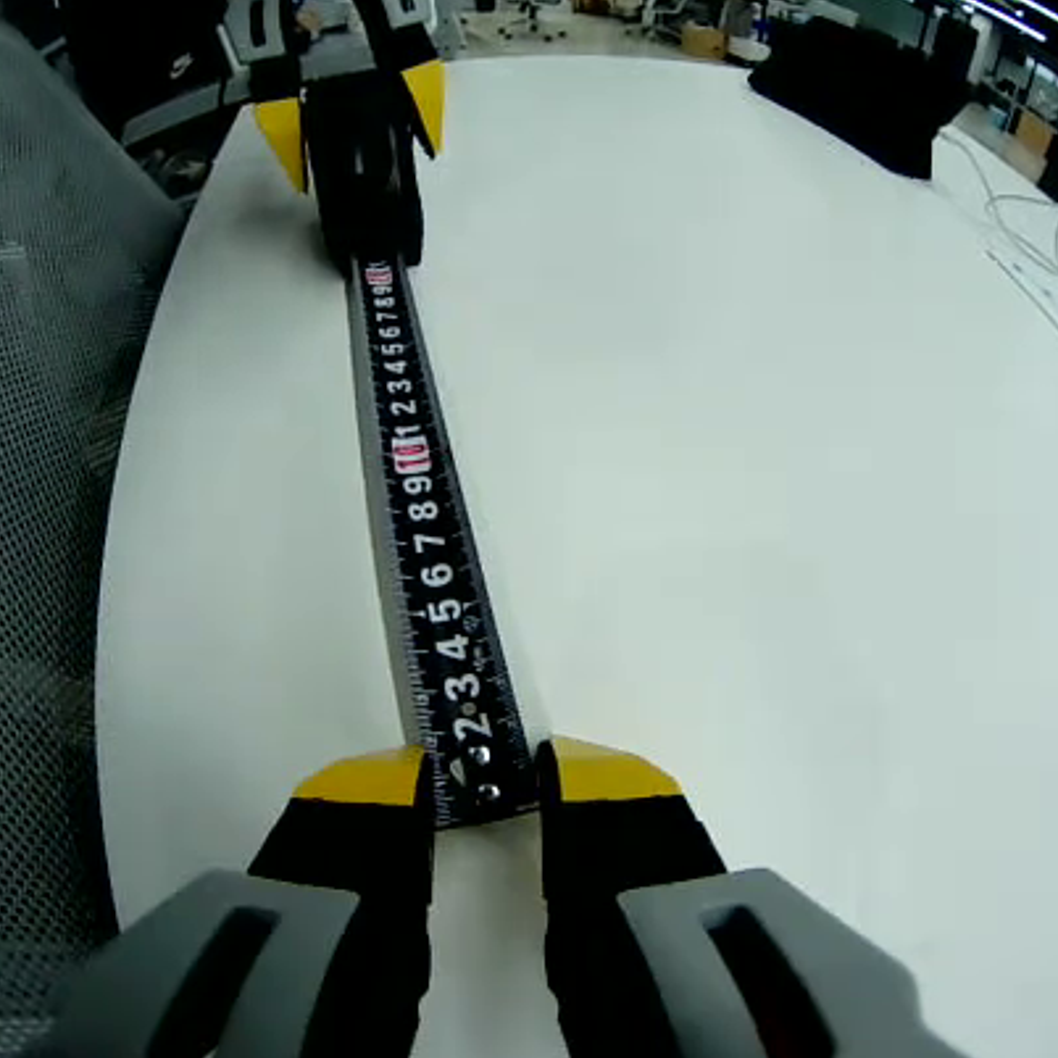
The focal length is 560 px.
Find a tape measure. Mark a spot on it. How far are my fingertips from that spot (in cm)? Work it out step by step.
Where the fingertips would meet: pixel (489, 742), depth: about 12.5 cm
Tape measure: pixel (446, 648), depth: about 13.5 cm
Ahead = object depth - fingertip depth = 13.5 - 12.5 = 1.0 cm
Right of the fingertips: about -1.1 cm
Down from the fingertips: about -2.1 cm
Straight-line distance = sqrt(ahead^2 + right^2 + down^2) = sqrt(1.0^2 + (-1.1)^2 + (-2.1)^2) = 2.6 cm
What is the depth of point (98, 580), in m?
0.182
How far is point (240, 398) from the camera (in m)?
0.200
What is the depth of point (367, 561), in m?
0.159
